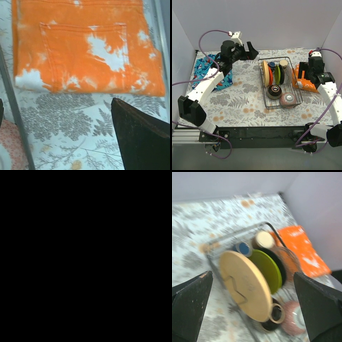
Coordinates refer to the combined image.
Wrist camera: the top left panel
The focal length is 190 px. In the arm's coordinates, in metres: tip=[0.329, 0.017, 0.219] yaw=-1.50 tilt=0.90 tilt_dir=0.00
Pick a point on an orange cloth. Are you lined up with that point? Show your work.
Orange cloth: at (88, 32)
Going straight down, the gripper lands at: (49, 93)
Error right in the picture ≈ 0.064 m
Error up in the picture ≈ 0.100 m
Picture right, in the arm's axes = (cos(yaw), sin(yaw)) = (cos(-1.50), sin(-1.50)) = (0.071, -0.997)
Picture up, in the arm's axes = (-sin(yaw), cos(yaw)) = (0.997, 0.071)
Move = error right · picture right + error up · picture up = 0.064 · (0.071, -0.997) + 0.100 · (0.997, 0.071) = (0.104, -0.057) m
Target = tip + move = (0.329, 0.017) + (0.104, -0.057) = (0.433, -0.040) m
Length of the move = √(0.104² + (-0.057)²) = 0.119 m
Lined up (within 0.02 m)? 0.119 ≥ 0.02, so no
